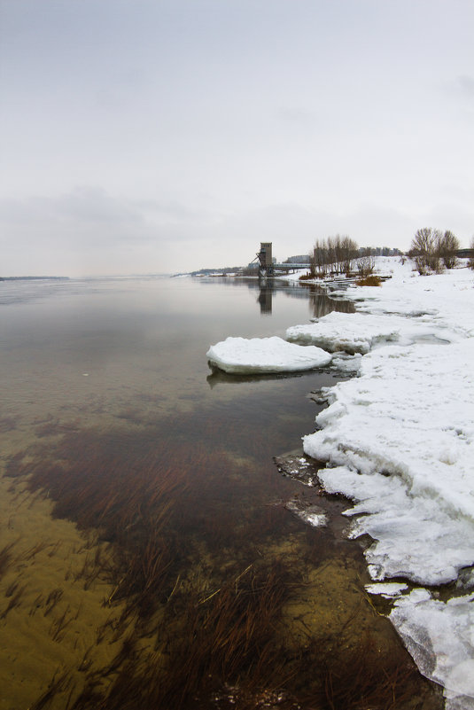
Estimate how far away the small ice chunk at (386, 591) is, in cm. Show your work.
Edges: (365, 588), (407, 588)
Real size: about 39.1 cm
Apparent size = 407 - 365 = 42 px
Focal length: about 340 px
Distance = focal length * real size / apparent size = 340 * 39.1 / 42 = 316.5 cm
